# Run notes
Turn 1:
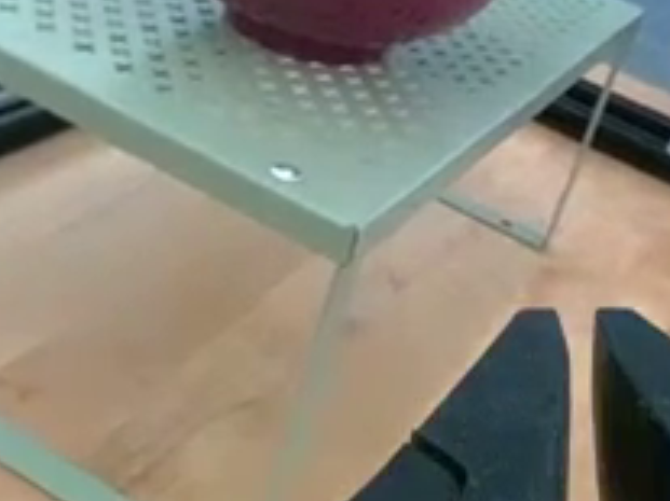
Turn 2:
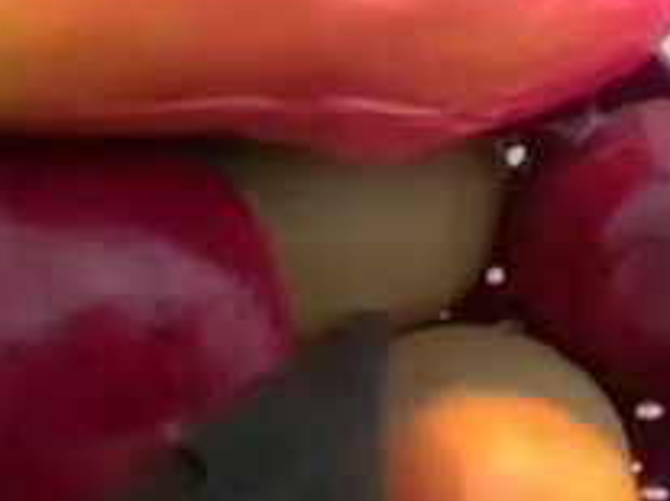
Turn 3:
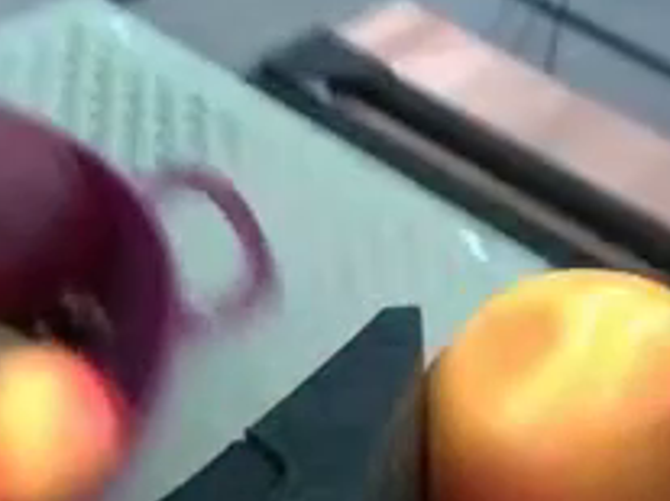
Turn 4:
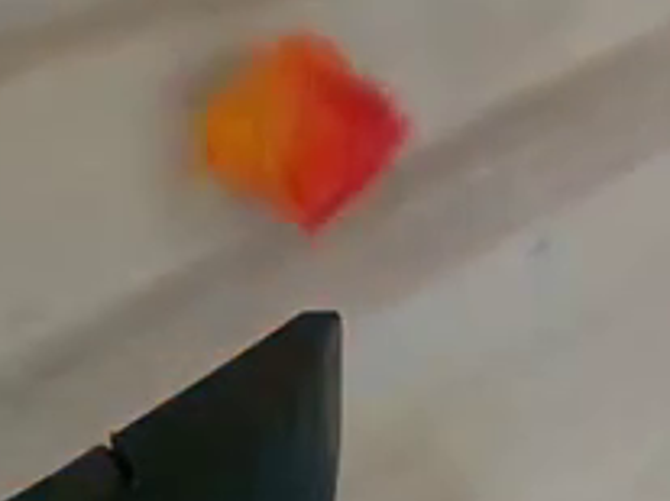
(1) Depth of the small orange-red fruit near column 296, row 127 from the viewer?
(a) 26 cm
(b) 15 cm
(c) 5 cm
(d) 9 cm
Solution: (b)
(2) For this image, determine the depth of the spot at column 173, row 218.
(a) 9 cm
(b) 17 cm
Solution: (b)
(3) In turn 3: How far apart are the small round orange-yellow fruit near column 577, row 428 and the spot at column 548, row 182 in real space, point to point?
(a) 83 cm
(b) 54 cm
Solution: (b)
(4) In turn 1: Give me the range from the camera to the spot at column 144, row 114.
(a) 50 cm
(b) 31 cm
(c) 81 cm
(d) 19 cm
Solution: (b)
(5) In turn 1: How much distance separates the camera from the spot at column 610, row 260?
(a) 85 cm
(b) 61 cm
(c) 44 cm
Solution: (b)
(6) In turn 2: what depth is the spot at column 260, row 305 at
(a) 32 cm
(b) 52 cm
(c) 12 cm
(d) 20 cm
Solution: (c)
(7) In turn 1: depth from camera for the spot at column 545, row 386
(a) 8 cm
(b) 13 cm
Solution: (a)
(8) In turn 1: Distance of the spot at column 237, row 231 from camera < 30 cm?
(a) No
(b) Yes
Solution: (a)
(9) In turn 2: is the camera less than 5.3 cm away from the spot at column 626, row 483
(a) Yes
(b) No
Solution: (b)
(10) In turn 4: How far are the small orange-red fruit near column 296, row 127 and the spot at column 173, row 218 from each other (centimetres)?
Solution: 3 cm
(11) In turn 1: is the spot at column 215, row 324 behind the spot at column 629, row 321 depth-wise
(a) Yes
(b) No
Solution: (a)
